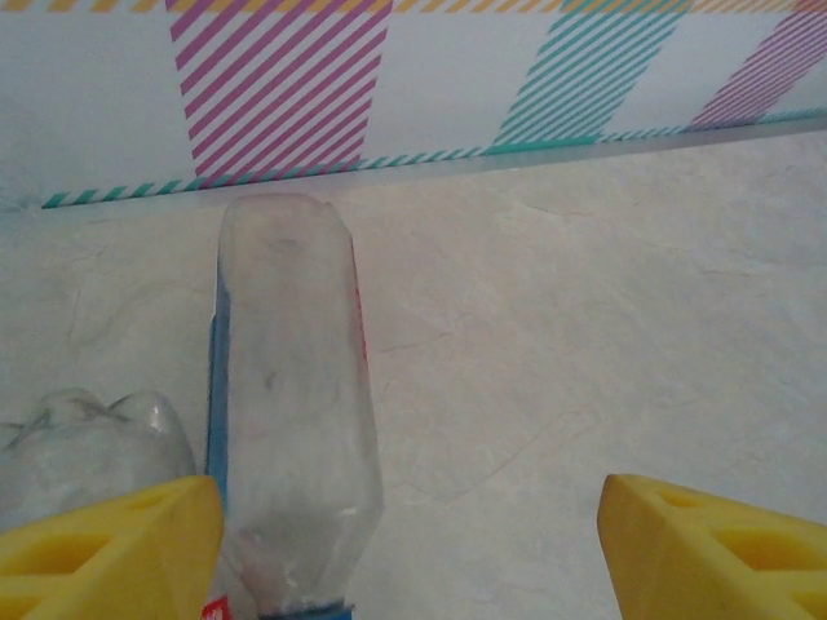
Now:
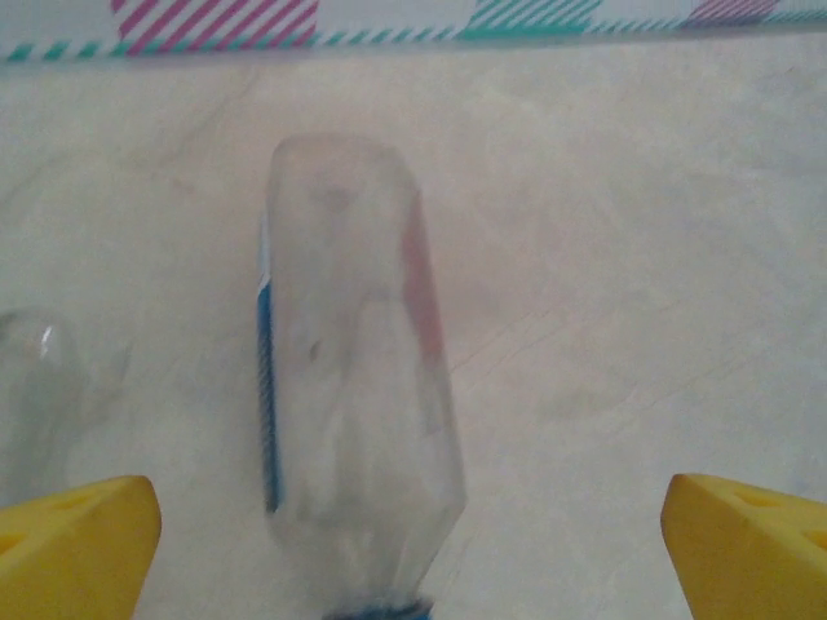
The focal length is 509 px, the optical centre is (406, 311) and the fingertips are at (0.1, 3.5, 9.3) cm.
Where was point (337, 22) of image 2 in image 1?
[380, 151]
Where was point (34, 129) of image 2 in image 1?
[125, 263]
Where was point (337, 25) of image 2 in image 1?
[380, 153]
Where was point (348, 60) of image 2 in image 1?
[390, 185]
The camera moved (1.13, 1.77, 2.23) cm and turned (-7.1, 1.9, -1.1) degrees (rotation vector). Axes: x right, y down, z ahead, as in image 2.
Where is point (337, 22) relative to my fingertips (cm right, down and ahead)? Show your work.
In image 1: (380, 151)
Lens distortion: small
With the camera's turn undone = (380, 151) rotated by (7.1, -1.9, 1.1) degrees = (365, 77)
Disparity in y = 77 - 22 = 55 px
Pixels from centre = 77 - 311 = -234 px
Depth = (focal length × move down - pixels from centre × move ahead) / disparity = (509 × 1.77 - (-234) × 2.23) / 55 = (900.93 - (-521.82)) / 55 = 1422.75 / 55 = 25.9 cm
Right of the camera ≈ -3.5 cm
Down from the camera ≈ -14.9 cm
Offset = (right, down, depth) - fingertips = (-3.5, -14.9, 25.9) - (0.1, 3.5, 9.3) = (-3.6, -18.4, 16.6) cm
Between the fingers? no
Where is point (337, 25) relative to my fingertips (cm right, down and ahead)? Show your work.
In image 1: (380, 153)
Lens distortion: small
With the camera's turn undone = (380, 153) rotated by (7.1, -1.9, 1.1) degrees = (365, 80)
Disparity in y = 80 - 25 = 55 px
Pixels from centre = 80 - 311 = -231 px
Depth = (focal length × move down - pixels from centre × move ahead) / disparity = (509 × 1.77 - (-231) × 2.23) / 55 = (900.93 - (-515.13)) / 55 = 1416.06 / 55 = 25.7 cm
Right of the camera ≈ -3.5 cm
Down from the camera ≈ -14.6 cm
Offset = (right, down, depth) - fingertips = (-3.5, -14.6, 25.7) - (0.1, 3.5, 9.3) = (-3.6, -18.1, 16.4) cm
Between the fingers? no
